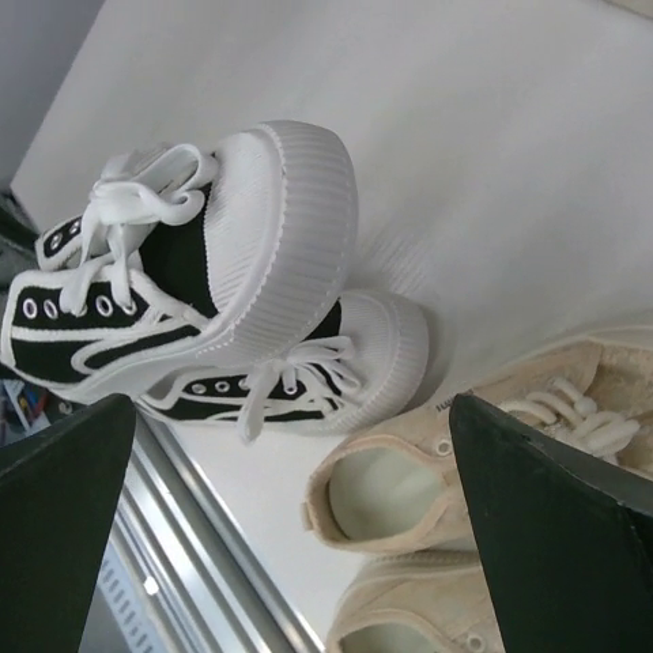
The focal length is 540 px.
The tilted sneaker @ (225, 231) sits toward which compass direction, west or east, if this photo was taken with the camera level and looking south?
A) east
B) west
A
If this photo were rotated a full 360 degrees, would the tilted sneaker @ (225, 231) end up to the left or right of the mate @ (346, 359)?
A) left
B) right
A
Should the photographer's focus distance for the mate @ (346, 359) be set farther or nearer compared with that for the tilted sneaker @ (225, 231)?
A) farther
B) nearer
A
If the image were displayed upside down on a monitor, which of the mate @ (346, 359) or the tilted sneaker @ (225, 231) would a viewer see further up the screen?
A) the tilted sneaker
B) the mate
B
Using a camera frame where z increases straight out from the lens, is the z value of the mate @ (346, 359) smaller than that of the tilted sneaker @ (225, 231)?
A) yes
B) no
B
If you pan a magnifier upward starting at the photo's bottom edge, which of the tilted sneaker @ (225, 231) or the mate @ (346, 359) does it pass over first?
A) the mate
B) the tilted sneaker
A
